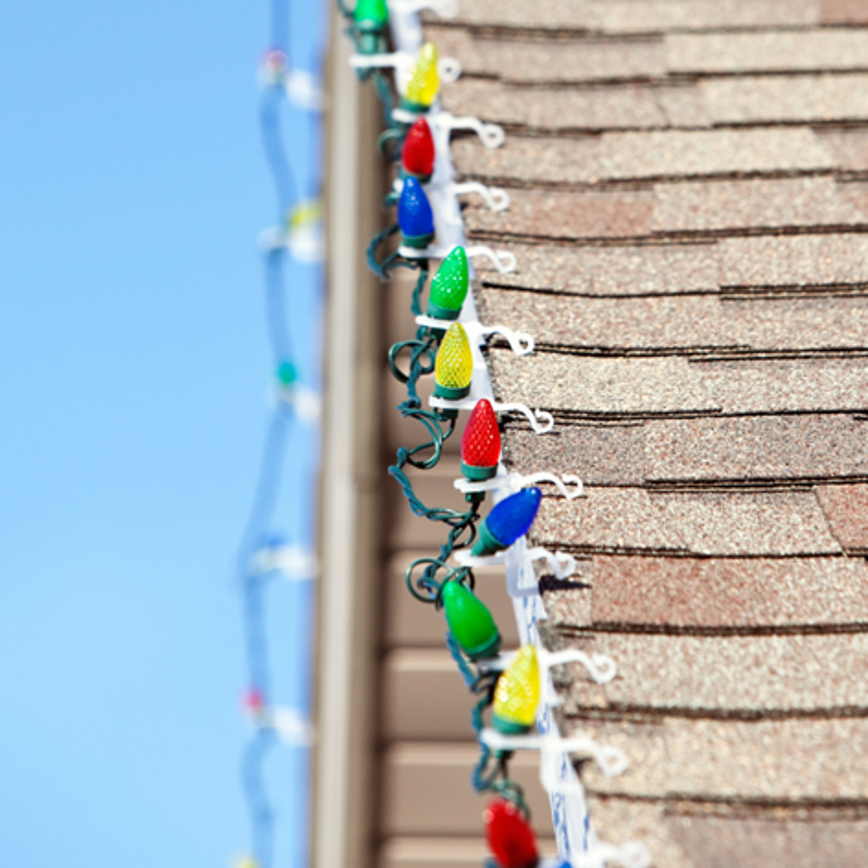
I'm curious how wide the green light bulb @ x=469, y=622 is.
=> 21mm
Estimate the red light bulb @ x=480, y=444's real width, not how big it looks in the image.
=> 19mm
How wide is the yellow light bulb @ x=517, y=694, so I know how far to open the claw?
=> 21mm
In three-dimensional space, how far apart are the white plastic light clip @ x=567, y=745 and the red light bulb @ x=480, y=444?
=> 184mm
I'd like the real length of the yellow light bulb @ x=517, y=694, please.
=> 42mm
